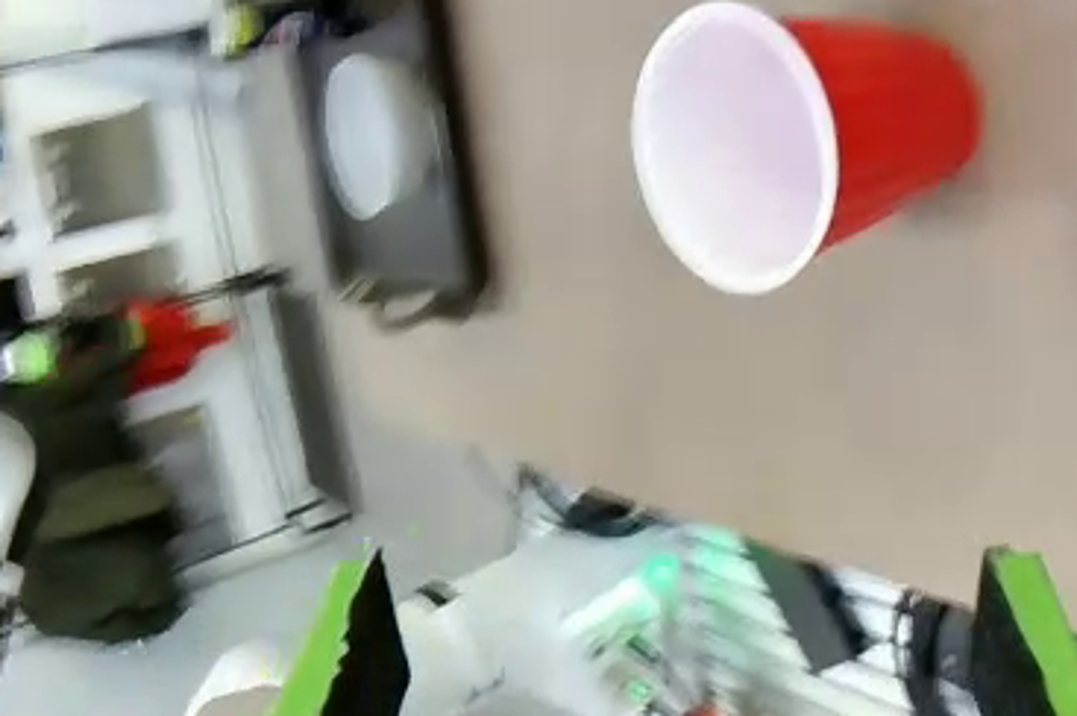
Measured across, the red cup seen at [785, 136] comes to 0.118 m.
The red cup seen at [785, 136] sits 0.406 m from the camera.
